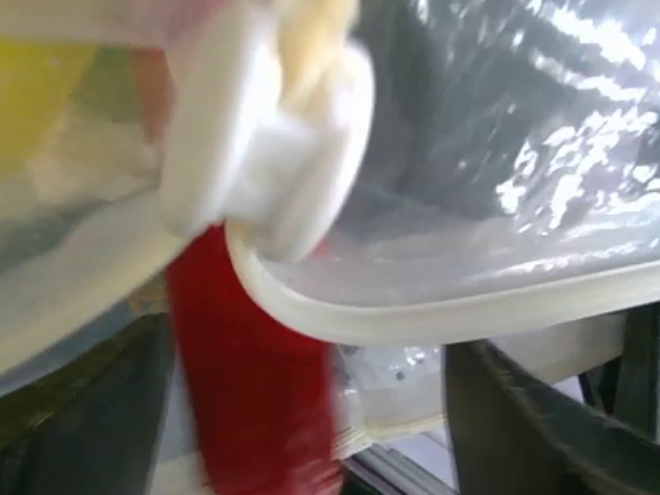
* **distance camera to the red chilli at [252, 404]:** 0.122 m
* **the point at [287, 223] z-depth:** 0.100 m
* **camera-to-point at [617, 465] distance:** 0.073 m
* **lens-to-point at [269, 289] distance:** 0.108 m
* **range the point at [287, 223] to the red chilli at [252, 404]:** 0.039 m
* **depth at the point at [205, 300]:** 0.119 m
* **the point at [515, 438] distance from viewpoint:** 0.090 m
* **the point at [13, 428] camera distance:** 0.086 m
